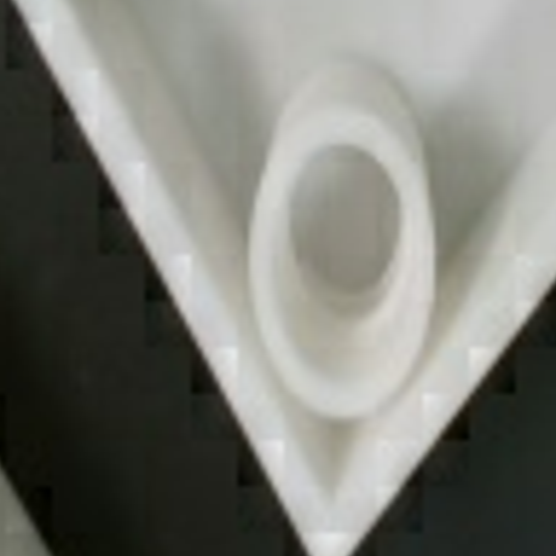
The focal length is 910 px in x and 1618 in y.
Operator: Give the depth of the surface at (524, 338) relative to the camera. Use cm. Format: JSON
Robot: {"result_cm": 18.7}
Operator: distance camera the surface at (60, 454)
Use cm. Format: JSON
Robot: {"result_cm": 20.3}
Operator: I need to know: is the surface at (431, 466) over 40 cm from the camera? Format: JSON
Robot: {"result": false}
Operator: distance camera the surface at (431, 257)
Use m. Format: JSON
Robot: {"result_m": 0.162}
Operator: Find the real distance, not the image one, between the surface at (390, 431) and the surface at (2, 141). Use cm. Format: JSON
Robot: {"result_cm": 8.4}
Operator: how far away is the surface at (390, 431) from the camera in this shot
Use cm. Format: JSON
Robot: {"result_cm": 16.6}
